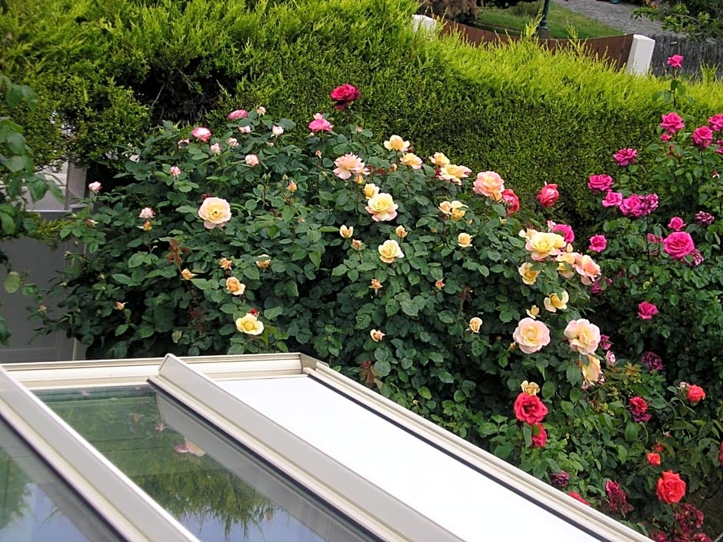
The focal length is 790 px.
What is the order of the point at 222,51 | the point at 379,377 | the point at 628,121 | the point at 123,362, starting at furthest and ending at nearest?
the point at 628,121
the point at 222,51
the point at 379,377
the point at 123,362

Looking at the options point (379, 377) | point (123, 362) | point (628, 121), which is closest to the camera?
point (123, 362)

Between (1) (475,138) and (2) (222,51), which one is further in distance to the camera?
(1) (475,138)

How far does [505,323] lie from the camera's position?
3109 millimetres

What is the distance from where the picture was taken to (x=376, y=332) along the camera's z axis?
9.35 feet

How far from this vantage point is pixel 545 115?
4.91 m

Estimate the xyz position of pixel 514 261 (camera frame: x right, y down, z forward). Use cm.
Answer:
(60, -4, 311)

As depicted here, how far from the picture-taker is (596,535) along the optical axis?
1.50m

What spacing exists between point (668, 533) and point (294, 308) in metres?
1.97

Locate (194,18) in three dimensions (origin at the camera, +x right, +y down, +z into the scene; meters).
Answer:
(-0.78, -1.18, 3.69)

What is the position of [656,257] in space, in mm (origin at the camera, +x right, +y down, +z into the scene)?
(1618, -76, 4332)

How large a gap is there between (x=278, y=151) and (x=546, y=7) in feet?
48.9

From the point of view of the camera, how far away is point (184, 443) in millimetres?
1644

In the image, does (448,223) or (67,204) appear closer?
(448,223)

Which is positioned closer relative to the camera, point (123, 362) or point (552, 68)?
point (123, 362)

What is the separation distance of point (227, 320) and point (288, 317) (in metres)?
0.25

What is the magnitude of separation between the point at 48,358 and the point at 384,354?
2.13 m

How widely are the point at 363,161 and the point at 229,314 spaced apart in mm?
1046

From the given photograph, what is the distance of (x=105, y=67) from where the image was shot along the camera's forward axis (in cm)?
352

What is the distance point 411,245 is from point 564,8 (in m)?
28.5

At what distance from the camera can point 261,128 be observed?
12.1 feet

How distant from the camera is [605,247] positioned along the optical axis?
4.46 m

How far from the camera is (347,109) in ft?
13.2
